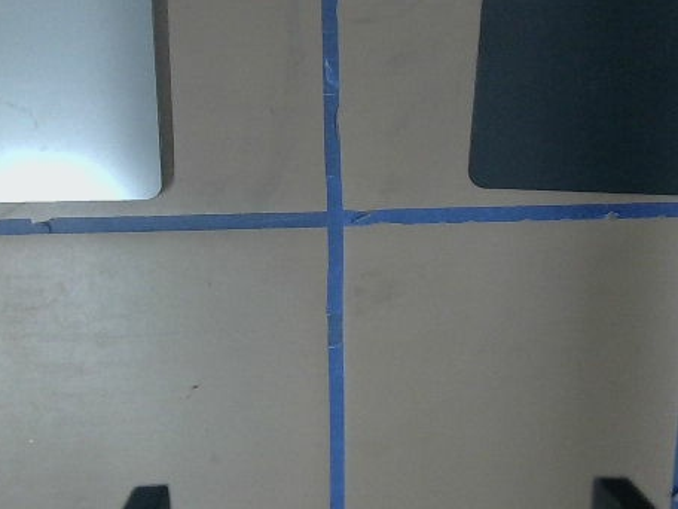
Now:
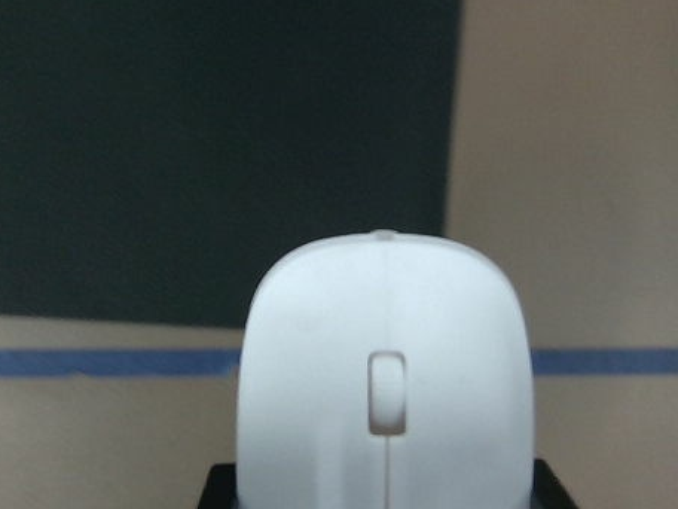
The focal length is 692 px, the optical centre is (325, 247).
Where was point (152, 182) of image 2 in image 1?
[581, 118]
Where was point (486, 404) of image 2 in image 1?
out of view
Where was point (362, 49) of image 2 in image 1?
out of view
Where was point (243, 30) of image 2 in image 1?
[635, 34]
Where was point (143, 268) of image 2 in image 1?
[572, 166]
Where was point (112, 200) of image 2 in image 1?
[559, 129]
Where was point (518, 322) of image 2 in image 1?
out of view
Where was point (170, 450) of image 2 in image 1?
[578, 267]
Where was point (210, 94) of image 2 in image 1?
[615, 69]
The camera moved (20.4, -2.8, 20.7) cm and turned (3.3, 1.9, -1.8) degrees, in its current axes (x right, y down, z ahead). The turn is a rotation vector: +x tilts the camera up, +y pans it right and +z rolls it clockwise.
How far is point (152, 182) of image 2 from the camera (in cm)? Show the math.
Match in image 1: (581, 118)
Lens distortion: small
Corrected for the turn = (581, 118) rotated by (-3.3, -1.9, 1.8) degrees = (556, 168)
Parallax in x = 556 − 152 = 404 px
Pixels from centre = 556 − 325 = 231 px
Depth = (focal length × move right − pixels from centre × move ahead) ÷ parallax = (692 × 20.4 − 231 × 20.7) ÷ 404 = (14116.8 − 4781.7) ÷ 404 = 9335.1 ÷ 404 = 23.1 cm
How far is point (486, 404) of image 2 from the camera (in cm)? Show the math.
Match in image 1: out of view, so can't triangulate
Depth ≈ 13.9 cm
